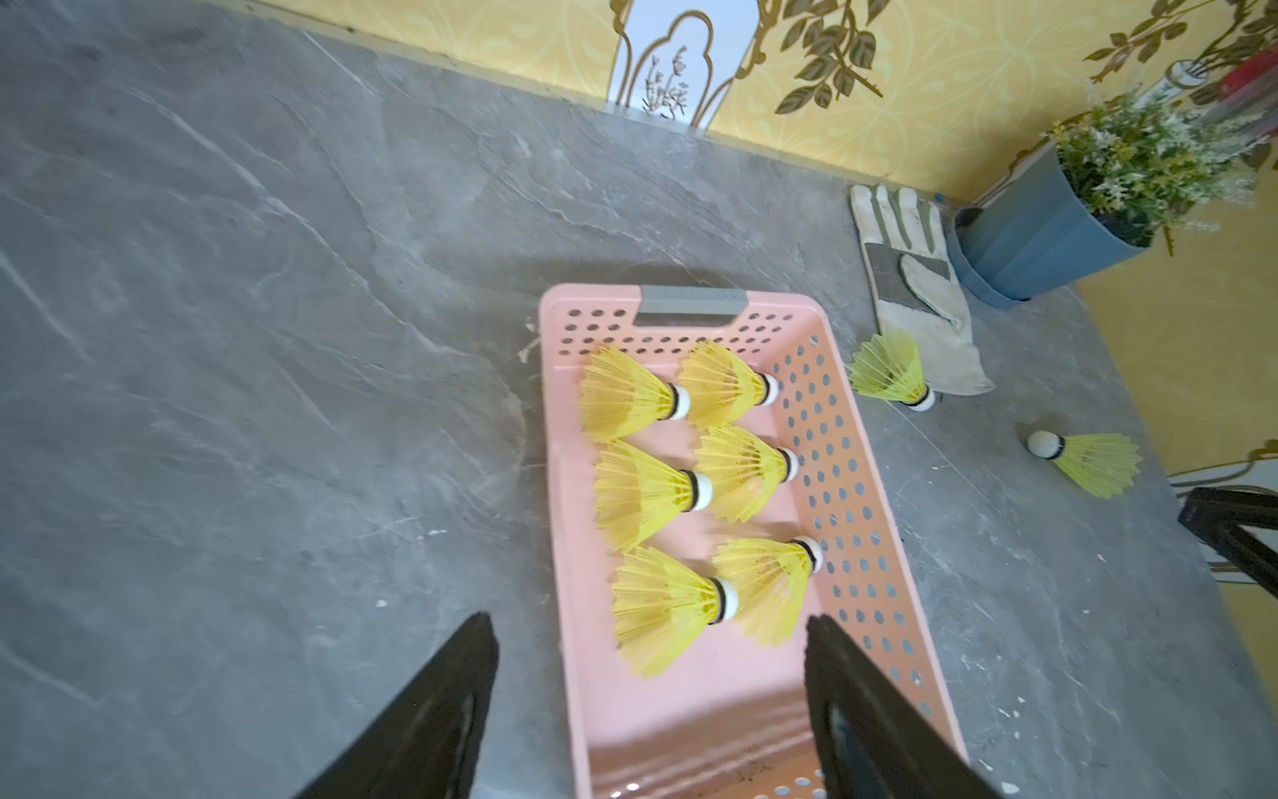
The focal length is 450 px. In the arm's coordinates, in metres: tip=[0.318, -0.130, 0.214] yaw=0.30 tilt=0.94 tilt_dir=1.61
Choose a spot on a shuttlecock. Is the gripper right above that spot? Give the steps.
Shuttlecock: pixel (667, 603)
Spot straight below the gripper: (532, 617)
Offset right in the image ≈ 0.071 m
Offset up in the image ≈ 0.007 m
Image right, in the arm's axes = (cos(yaw), sin(yaw)) = (cos(0.30), sin(0.30)) = (0.955, 0.296)
Image up, in the arm's axes = (-sin(yaw), cos(yaw)) = (-0.296, 0.955)
Move = offset right × image right + offset up × image up = 0.071 × (0.955, 0.296) + 0.007 × (-0.296, 0.955) = (0.066, 0.028) m
Goal = tip + move = (0.318, -0.130) + (0.066, 0.028) = (0.384, -0.102) m
Length of the move = √(0.066² + 0.028²) = 0.072 m
Lined up (within 0.02 m)? 0.072 ≥ 0.02, so no
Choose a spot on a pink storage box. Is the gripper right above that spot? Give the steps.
Pink storage box: pixel (703, 730)
Spot straight below the gripper: (532, 617)
Offset right in the image ≈ 0.112 m
Offset up in the image ≈ -0.062 m
Image right, in the arm's axes = (cos(yaw), sin(yaw)) = (cos(0.30), sin(0.30)) = (0.955, 0.296)
Image up, in the arm's axes = (-sin(yaw), cos(yaw)) = (-0.296, 0.955)
Move = offset right × image right + offset up × image up = 0.112 × (0.955, 0.296) + (-0.062) × (-0.296, 0.955) = (0.125, -0.026) m
Goal = tip + move = (0.318, -0.130) + (0.125, -0.026) = (0.443, -0.156) m
Length of the move = √(0.125² + (-0.026)²) = 0.128 m
Lined up (within 0.02 m)? 0.128 ≥ 0.02, so no
